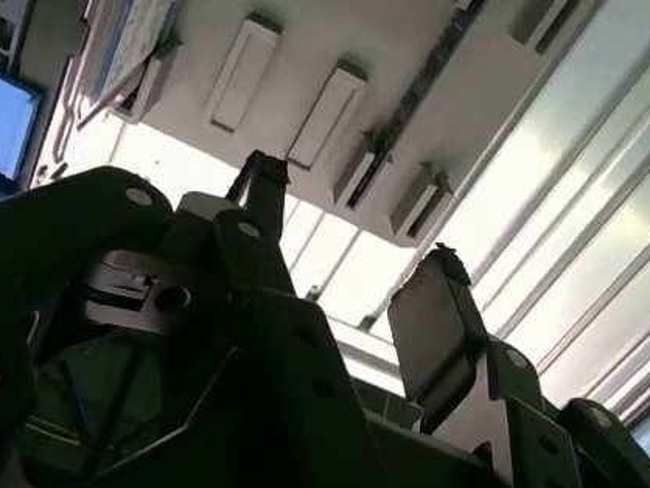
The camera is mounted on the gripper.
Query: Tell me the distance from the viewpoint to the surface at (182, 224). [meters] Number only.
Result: 0.111
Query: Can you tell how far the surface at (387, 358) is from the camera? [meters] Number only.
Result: 0.407
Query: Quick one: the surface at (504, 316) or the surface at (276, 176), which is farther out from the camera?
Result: surface at (504, 316)
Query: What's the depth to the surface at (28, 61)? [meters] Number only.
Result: 0.159
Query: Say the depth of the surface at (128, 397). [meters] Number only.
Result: 1.332
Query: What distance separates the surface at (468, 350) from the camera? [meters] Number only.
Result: 0.123
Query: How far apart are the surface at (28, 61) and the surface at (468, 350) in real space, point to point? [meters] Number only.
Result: 0.131
